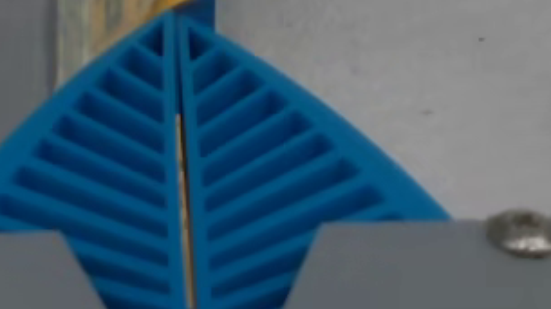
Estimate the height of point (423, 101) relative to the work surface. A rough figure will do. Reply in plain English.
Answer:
Relative to the work surface, the height of point (423, 101) is 0 centimeters.
